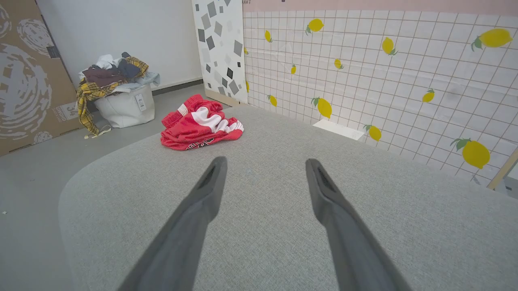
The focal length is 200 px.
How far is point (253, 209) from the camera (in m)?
0.280
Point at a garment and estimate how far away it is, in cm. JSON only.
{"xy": [198, 127], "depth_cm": 40.5}
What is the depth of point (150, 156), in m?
0.410
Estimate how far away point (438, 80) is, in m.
0.658
